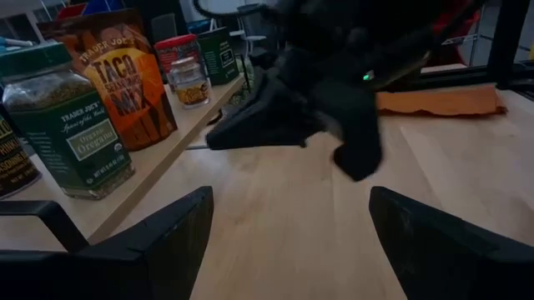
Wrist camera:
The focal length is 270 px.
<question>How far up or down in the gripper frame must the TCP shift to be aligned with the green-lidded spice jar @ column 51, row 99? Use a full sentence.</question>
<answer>For the arm to point straight at the green-lidded spice jar @ column 51, row 99, its up/down shift in the gripper's own frame is 3.0 cm up.</answer>
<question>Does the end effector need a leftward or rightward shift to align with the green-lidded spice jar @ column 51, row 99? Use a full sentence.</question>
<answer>From the hand's current position, the green-lidded spice jar @ column 51, row 99 is to the left.</answer>
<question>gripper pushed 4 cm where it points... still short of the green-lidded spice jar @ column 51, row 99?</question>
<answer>Yes</answer>
